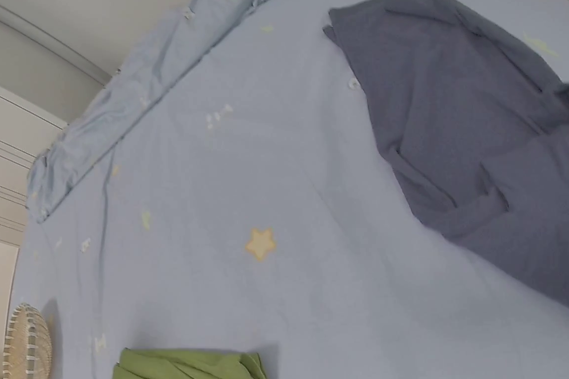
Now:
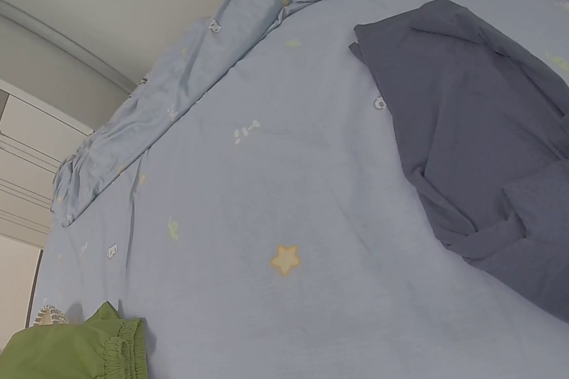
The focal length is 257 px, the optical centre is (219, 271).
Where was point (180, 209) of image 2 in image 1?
[154, 198]
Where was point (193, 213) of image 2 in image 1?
[166, 201]
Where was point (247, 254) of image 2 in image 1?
[220, 240]
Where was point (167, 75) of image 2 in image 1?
[141, 64]
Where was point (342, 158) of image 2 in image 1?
[316, 139]
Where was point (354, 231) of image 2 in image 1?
[330, 212]
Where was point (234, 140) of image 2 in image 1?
[207, 125]
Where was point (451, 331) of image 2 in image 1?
[433, 310]
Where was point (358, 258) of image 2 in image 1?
[334, 239]
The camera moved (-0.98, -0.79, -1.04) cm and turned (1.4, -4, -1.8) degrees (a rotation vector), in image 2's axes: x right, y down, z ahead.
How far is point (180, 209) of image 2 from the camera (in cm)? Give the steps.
Match in image 1: (154, 198)
Lens distortion: small
Without the rotation = (154, 198) rotated by (-1.4, 4, 1.8) degrees = (175, 204)
Shift in x = 175 - 180 = -5 px, too small to triangulate
Depth by eye: about 44.3 cm
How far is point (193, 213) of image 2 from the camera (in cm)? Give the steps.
Match in image 1: (166, 201)
Lens distortion: small
Without the rotation = (166, 201) rotated by (-1.4, 4, 1.8) degrees = (187, 207)
Shift in x = 187 - 193 = -6 px, too small to triangulate
Depth by eye: about 41.5 cm
